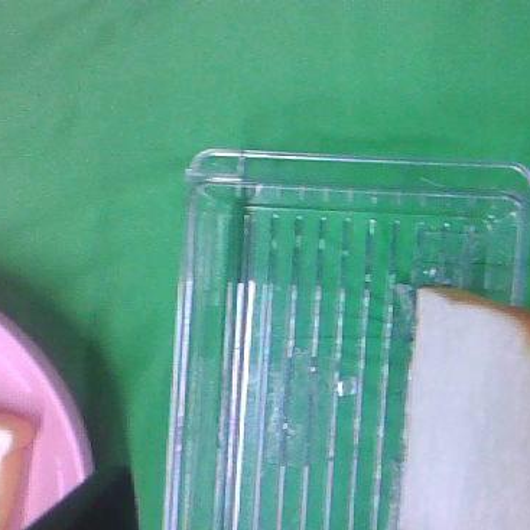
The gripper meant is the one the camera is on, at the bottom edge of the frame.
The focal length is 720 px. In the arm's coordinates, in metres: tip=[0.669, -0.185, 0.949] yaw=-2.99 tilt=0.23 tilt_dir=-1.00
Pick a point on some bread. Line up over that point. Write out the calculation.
Bread: pixel (509, 386)
Going straight down, the gripper lands at: (364, 320)
Gap right in the image: about 0.047 m
Gap up in the image: about -0.004 m
Image right, in the arm's axes = (cos(yaw), sin(yaw)) = (cos(-2.99), sin(-2.99)) = (-0.989, -0.151)
Image up, in the arm's axes = (-sin(yaw), cos(yaw)) = (0.151, -0.989)
Move = gap right * image right + gap up * image up = 0.047 * (-0.989, -0.151) + (-0.004) * (0.151, -0.989) = (-0.047, -0.003) m
Goal = tip + move = (0.669, -0.185) + (-0.047, -0.003) = (0.622, -0.188) m
Length of the move = sqrt((-0.047)^2 + (-0.003)^2) = 0.047 m
Lined up to begin with (within 0.02 m)? 0.047 >= 0.02, so no
